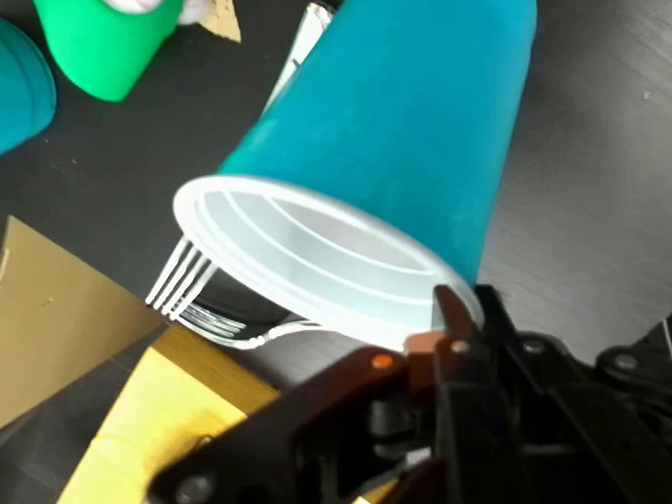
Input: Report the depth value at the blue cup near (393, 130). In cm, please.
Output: 14.3 centimeters.
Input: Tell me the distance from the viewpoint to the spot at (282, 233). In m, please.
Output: Maybe 0.197 meters.
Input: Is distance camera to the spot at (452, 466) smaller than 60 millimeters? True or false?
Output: False
